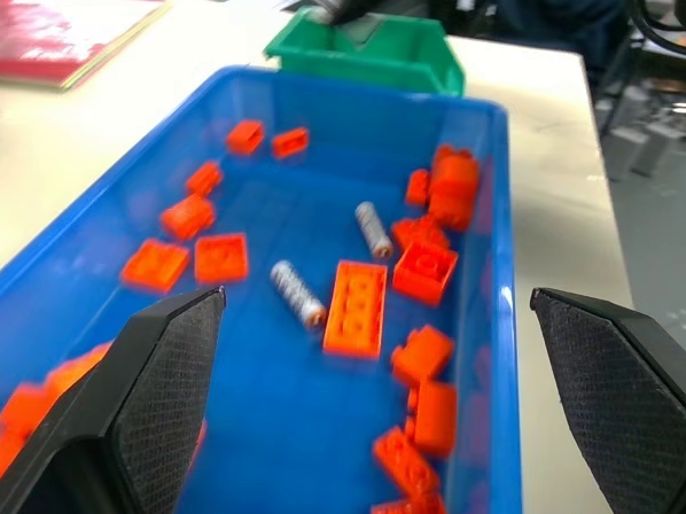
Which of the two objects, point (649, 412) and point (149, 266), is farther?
point (149, 266)

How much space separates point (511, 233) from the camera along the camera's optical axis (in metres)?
0.241

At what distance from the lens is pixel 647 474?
0.206 feet

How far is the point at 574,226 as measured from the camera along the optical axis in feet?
1.132

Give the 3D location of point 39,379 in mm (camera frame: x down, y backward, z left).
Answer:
(60, -216, 149)

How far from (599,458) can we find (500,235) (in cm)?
17.3

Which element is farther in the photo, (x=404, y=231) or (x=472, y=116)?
(x=472, y=116)

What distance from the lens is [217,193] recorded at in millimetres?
340

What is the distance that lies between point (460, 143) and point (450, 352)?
0.197 metres

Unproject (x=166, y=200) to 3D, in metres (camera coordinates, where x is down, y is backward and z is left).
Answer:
(-0.038, -0.305, 0.120)

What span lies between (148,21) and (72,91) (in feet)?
0.721

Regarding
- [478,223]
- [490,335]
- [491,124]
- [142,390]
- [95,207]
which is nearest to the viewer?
[142,390]

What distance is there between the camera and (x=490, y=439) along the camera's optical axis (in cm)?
15.8

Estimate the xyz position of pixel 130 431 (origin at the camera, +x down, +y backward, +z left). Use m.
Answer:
(0.023, -0.057, 0.028)

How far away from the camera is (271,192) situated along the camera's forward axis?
0.345 meters

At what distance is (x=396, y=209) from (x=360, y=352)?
13.2cm

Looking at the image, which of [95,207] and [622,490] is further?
[95,207]

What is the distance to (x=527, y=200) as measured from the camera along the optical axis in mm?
363

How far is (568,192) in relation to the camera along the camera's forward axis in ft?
1.247

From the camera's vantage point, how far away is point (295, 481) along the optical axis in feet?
0.642

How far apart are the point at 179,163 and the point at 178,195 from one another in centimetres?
2.3

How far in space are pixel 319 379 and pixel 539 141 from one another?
34.7 centimetres

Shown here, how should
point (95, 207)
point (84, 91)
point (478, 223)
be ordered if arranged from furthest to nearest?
point (84, 91) > point (478, 223) > point (95, 207)
